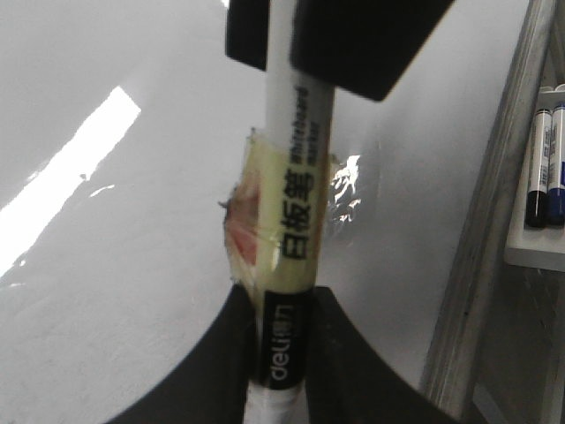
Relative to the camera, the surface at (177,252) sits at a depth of 16.8 cm.
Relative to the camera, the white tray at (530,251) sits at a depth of 35.4 cm.
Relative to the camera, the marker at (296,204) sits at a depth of 8.9 cm.
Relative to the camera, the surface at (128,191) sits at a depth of 17.4 cm.
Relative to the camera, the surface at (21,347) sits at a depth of 14.4 cm.
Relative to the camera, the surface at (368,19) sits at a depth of 7.8 cm.
